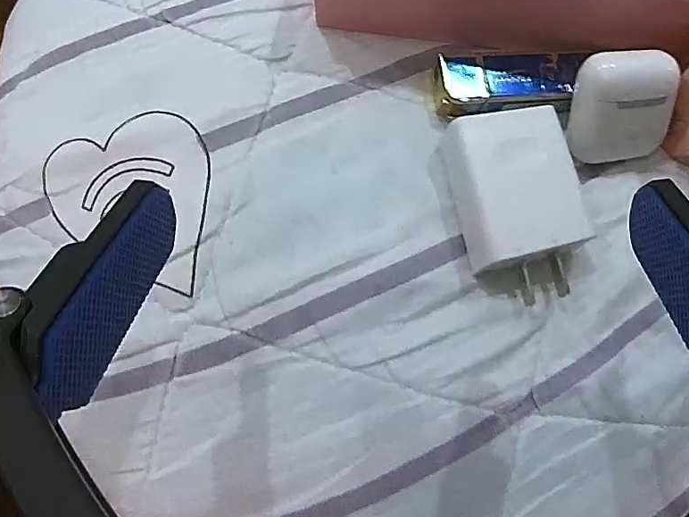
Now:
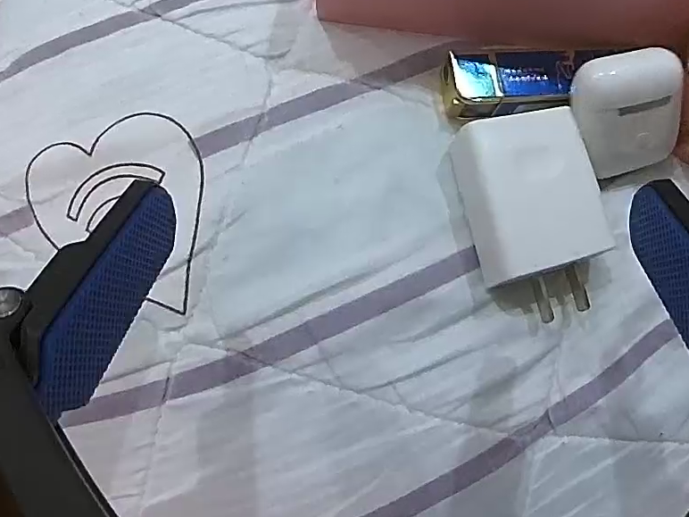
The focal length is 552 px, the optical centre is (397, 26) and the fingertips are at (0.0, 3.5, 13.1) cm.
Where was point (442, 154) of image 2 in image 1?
[432, 149]
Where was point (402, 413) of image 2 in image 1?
[395, 390]
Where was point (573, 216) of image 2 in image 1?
[554, 205]
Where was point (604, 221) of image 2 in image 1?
[584, 210]
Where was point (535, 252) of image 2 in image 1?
[519, 239]
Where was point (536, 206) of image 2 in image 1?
[520, 196]
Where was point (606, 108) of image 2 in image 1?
[606, 100]
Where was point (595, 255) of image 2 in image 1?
[577, 244]
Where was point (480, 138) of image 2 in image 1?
[467, 133]
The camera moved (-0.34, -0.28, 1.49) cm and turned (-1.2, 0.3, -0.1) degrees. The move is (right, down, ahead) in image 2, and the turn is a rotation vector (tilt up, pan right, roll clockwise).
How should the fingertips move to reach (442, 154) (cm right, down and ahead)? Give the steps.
Match in image 1: (432, 149)
Lens distortion: small
Corrected for the turn = (432, 149) rotated by (1.2, -0.3, 0.1) degrees = (429, 137)
Parallax in y = 137 - 154 = -17 px
Pixels from centre = 137 - 26 = 111 px
Depth = (focal length · move down - pixels from centre · move ahead) / parallax = (552 · (-0.28) - 111 · 1.49) / (-17) = (-154.56 - 165.39) / (-17) = -319.95 / (-17) = 18.8 cm
Right of the camera ≈ 1.6 cm
Down from the camera ≈ 4.5 cm
Offset = (right, down, depth) - fingertips = (1.6, 4.5, 18.8) - (0.0, 3.5, 13.1) = (1.6, 1.0, 5.7) cm
Between the fingers? no
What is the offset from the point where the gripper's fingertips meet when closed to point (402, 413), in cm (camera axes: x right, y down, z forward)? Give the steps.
Match in image 1: (395, 390)
Lens distortion: too large to triangulate
Estimated depth ≈ 12.8 cm
Right of the camera ≈ 0.2 cm
Down from the camera ≈ 11.0 cm
Offset = (right, down, depth) - fingertips = (0.2, 11.0, 12.8) - (0.0, 3.5, 13.1) = (0.2, 7.5, -0.3) cm
Between the fingers? no
